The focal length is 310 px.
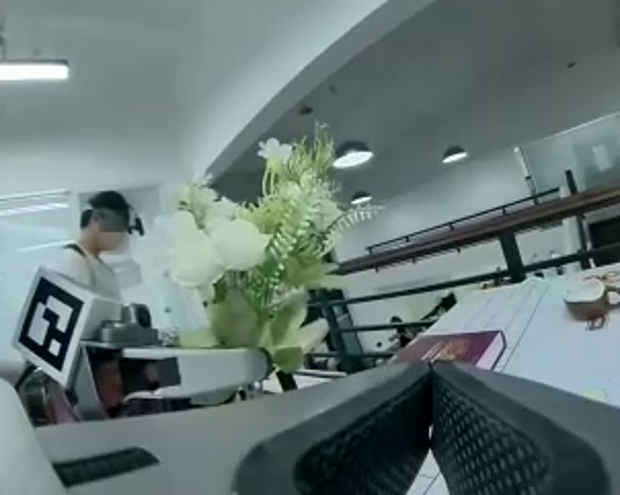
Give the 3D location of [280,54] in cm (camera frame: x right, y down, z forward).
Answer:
(-26.2, -119.5, 183.1)

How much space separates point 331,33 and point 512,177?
4845 mm

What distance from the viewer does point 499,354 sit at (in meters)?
0.54

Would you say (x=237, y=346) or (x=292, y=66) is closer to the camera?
(x=237, y=346)

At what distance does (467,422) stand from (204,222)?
0.21 m

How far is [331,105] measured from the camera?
13.258 feet

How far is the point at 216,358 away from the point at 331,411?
0.16 m

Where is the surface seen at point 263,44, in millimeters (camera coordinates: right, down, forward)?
(-401, -1338, 1943)

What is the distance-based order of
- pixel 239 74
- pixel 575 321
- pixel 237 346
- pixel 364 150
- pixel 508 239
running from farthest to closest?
pixel 364 150, pixel 239 74, pixel 508 239, pixel 575 321, pixel 237 346

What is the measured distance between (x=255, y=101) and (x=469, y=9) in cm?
255.6

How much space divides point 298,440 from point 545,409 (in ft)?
0.19

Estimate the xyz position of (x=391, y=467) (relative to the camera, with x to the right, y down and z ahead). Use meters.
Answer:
(0.019, 0.065, 0.082)

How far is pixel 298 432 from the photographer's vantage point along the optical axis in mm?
68

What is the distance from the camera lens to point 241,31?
210.0cm

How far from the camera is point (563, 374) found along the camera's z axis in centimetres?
37.6

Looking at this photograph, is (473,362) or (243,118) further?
(243,118)

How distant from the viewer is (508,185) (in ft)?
15.70

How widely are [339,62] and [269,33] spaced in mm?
612

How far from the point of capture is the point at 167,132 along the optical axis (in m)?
3.35

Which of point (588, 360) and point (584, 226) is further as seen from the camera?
point (584, 226)

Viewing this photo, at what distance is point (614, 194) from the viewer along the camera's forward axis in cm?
68.1

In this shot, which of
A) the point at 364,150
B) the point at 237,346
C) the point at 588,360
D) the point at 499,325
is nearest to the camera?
the point at 237,346

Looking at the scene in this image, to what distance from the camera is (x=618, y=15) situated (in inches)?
81.73
